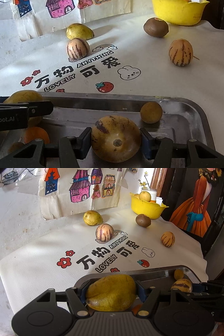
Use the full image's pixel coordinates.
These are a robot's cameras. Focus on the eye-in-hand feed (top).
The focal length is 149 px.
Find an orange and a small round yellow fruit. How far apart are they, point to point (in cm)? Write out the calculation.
Orange: at (37, 134), depth ≈ 15.6 cm
Small round yellow fruit: at (151, 112), depth ≈ 17.5 cm
Difference across the image ≈ 14.0 cm
Depth difference = 17.5 − 15.6 = 1.9 cm
Straight-line distance = √(difference across the image² + depth difference²) = √(14.0² + 1.9²) = 14.1 cm
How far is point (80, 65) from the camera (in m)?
0.297
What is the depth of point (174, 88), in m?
0.227
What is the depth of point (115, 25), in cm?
44.2
